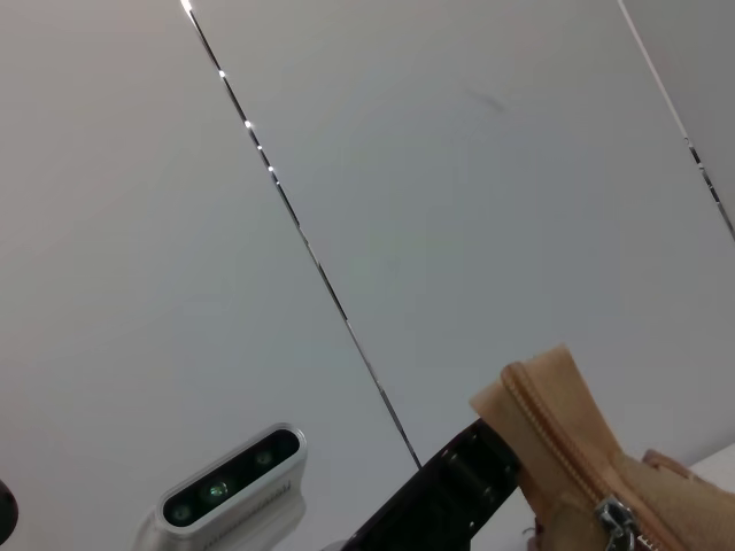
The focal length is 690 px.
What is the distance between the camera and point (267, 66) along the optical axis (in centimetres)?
70.5

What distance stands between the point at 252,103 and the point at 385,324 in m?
0.262

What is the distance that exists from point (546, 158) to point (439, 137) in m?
0.115

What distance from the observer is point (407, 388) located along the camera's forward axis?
0.726m

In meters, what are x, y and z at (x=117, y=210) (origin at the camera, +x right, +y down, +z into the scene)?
(-0.256, -0.066, 0.696)

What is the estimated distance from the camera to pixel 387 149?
718mm

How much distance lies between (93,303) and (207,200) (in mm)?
152

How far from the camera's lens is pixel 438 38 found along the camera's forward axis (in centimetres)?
71.9

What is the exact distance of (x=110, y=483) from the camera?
0.704m

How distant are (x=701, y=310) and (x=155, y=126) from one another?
59.8 cm

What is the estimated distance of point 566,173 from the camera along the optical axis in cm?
73.4

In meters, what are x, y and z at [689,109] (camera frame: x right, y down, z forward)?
(0.326, -0.174, 0.729)

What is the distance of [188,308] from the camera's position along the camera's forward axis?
27.77 inches

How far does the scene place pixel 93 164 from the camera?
693mm
